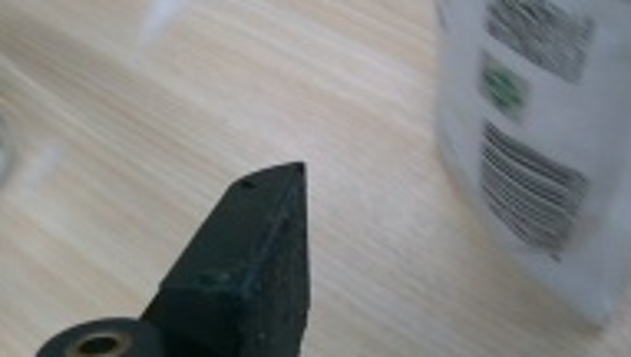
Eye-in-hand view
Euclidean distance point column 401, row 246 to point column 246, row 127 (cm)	6.2
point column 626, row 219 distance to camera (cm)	14.3
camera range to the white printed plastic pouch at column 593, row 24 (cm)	11.3
